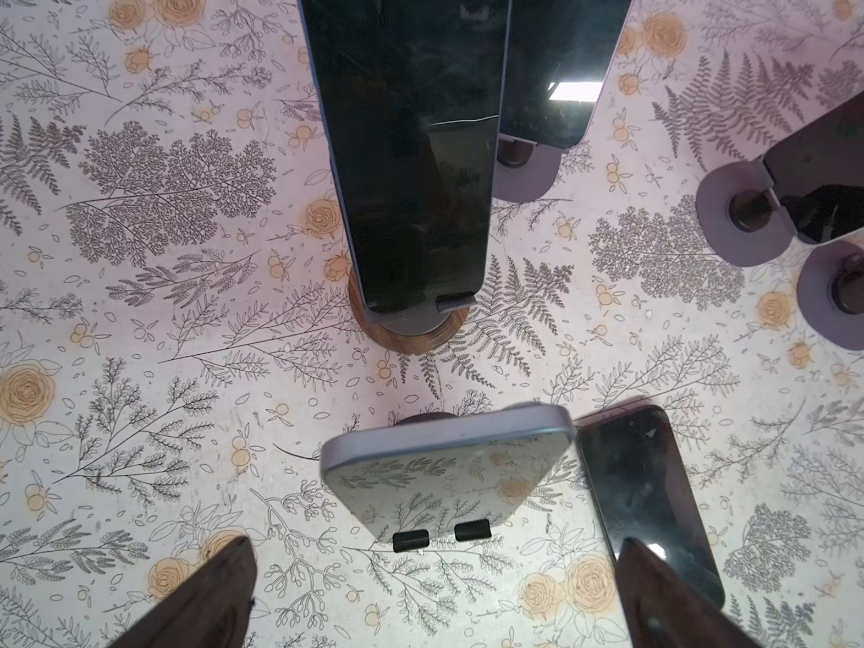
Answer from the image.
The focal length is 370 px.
**I need the distance between the fingertips and the phone located at (x=627, y=448). Tell me briefly.**
23.0 cm, roughly.

